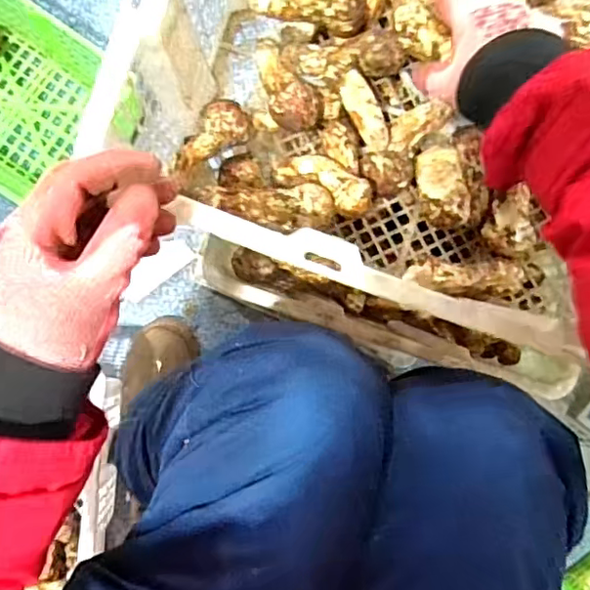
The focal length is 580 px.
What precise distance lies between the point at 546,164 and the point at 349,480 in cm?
22.5

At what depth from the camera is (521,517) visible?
345 mm

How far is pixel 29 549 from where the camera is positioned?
0.901 feet

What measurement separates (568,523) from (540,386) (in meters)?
0.160

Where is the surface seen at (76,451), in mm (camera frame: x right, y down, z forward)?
(-104, 75, 277)

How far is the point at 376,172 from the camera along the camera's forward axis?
0.482m

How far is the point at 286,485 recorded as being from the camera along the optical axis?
348 millimetres

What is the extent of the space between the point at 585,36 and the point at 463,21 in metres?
0.163

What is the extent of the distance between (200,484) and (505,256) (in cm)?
31.3

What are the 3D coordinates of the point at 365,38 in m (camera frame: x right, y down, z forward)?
(0.059, -0.214, 0.484)

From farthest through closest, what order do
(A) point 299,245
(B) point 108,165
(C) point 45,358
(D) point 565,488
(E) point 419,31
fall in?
(E) point 419,31
(D) point 565,488
(A) point 299,245
(B) point 108,165
(C) point 45,358

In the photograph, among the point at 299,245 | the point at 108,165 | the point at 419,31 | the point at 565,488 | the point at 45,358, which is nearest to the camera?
the point at 45,358

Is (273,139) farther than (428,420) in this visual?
Yes

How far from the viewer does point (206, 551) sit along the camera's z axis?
1.145ft

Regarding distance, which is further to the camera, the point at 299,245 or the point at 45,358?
the point at 299,245

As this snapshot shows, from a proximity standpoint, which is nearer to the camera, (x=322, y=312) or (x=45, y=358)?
(x=45, y=358)

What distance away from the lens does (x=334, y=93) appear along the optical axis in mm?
488

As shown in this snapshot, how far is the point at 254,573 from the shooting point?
346 millimetres

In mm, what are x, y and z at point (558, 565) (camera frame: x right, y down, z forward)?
(164, 169, 362)

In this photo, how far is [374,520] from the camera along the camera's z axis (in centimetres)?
37.6

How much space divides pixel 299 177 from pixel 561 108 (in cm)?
21.0

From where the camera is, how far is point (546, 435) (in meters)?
0.370

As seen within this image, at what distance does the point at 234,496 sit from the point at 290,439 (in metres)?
0.047
